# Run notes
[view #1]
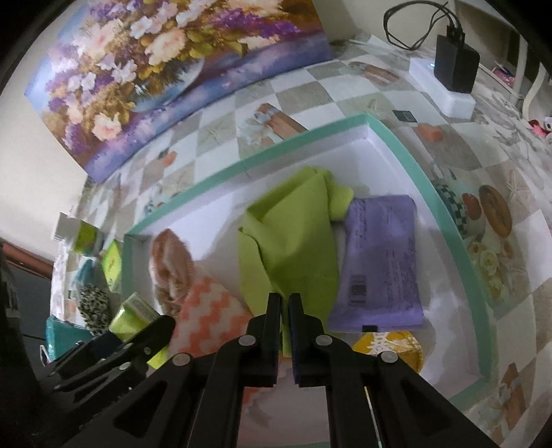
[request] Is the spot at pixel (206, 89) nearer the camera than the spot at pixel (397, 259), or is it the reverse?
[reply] Between the spot at pixel (206, 89) and the spot at pixel (397, 259), the one more in the foreground is the spot at pixel (397, 259).
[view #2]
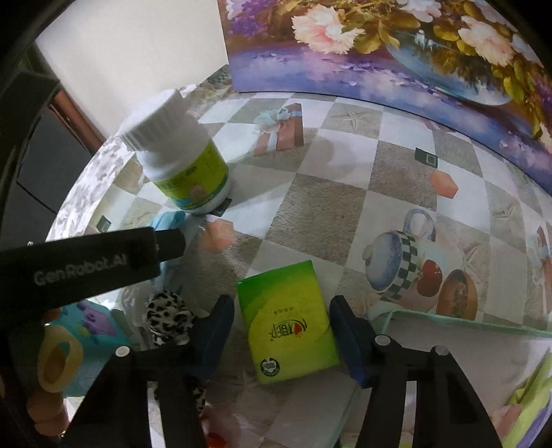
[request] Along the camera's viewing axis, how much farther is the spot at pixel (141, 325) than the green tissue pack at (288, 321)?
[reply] The spot at pixel (141, 325) sits deeper in the scene than the green tissue pack at (288, 321), by 4.1 centimetres.
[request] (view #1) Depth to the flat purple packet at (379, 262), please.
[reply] The flat purple packet at (379, 262) sits 11.9 centimetres from the camera.
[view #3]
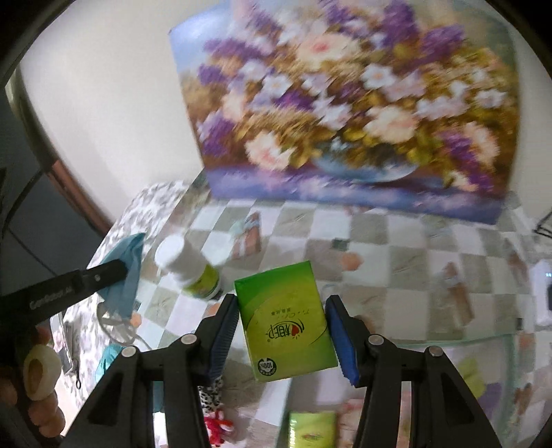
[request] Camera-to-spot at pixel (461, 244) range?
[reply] The distance from the camera to the spot at pixel (461, 244) is 24.7 centimetres.
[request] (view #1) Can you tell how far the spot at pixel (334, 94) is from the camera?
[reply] The camera is separated from the spot at pixel (334, 94) by 20.7 centimetres.
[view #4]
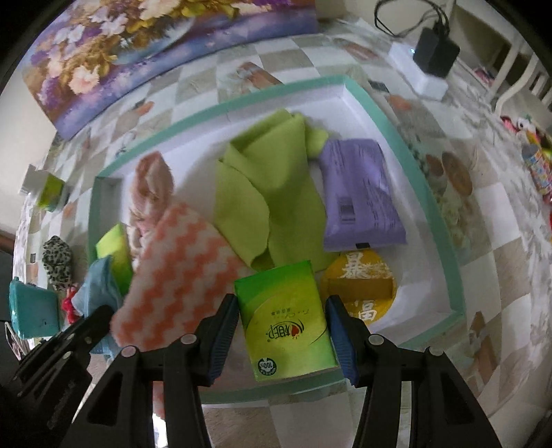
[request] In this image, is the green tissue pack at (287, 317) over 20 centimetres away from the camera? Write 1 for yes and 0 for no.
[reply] 0
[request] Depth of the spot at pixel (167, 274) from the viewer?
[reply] From where the picture was taken, the spot at pixel (167, 274) is about 11.4 centimetres away.
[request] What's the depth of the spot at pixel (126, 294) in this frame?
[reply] The distance from the camera to the spot at pixel (126, 294) is 13.6 centimetres.
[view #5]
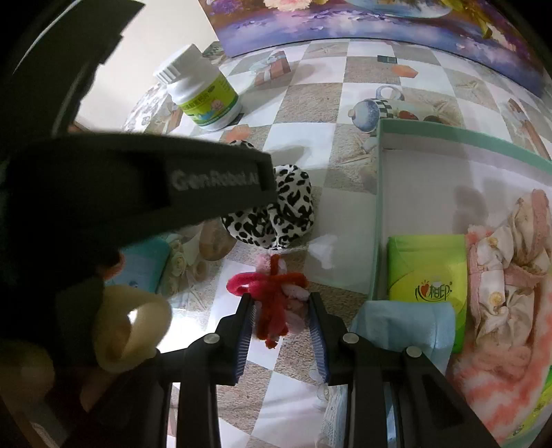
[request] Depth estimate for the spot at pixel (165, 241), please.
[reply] Looking through the camera, the spot at pixel (165, 241) is about 19.5 centimetres away.
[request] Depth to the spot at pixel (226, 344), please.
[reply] Measured from the camera, the spot at pixel (226, 344) is 7.5 centimetres away.
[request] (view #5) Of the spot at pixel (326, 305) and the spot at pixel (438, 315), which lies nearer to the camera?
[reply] Of the spot at pixel (326, 305) and the spot at pixel (438, 315), the camera is closer to the spot at pixel (438, 315).
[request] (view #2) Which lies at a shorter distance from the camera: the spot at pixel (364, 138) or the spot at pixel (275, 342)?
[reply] Of the spot at pixel (364, 138) and the spot at pixel (275, 342), the camera is closer to the spot at pixel (275, 342).
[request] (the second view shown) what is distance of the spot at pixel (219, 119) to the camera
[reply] The estimated depth of the spot at pixel (219, 119) from the camera is 24.9 centimetres.
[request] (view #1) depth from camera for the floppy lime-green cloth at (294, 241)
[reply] Measured from the camera, the floppy lime-green cloth at (294, 241) is 13.3 centimetres away.
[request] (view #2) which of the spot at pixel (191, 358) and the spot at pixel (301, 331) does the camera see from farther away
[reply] Depth comparison of the spot at pixel (191, 358) and the spot at pixel (301, 331): the farther is the spot at pixel (301, 331).
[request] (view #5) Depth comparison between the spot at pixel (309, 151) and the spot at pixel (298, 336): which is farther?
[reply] Between the spot at pixel (309, 151) and the spot at pixel (298, 336), the one lying at greater depth is the spot at pixel (309, 151).
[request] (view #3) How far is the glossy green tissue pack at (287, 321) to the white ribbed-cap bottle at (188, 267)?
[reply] The distance of the glossy green tissue pack at (287, 321) from the white ribbed-cap bottle at (188, 267) is about 18.4 centimetres.
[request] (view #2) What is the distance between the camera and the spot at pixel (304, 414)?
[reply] The depth of the spot at pixel (304, 414) is 10.2 centimetres.
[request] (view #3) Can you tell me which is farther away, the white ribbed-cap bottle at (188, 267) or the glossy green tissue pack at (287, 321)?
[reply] Comparing the glossy green tissue pack at (287, 321) and the white ribbed-cap bottle at (188, 267), the more distant object is the white ribbed-cap bottle.
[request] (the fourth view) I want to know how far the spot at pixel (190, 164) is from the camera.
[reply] The spot at pixel (190, 164) has a depth from the camera of 17.9 centimetres.
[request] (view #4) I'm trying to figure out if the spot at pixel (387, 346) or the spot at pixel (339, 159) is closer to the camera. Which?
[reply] Comparing how far the spot at pixel (387, 346) and the spot at pixel (339, 159) are from the camera, the nearer is the spot at pixel (387, 346).
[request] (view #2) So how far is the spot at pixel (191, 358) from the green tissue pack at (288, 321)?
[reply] The green tissue pack at (288, 321) lies at a distance from the spot at pixel (191, 358) of about 5.7 centimetres.
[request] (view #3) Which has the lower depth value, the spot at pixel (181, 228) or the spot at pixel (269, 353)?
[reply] Of the spot at pixel (181, 228) and the spot at pixel (269, 353), the camera is closer to the spot at pixel (269, 353).
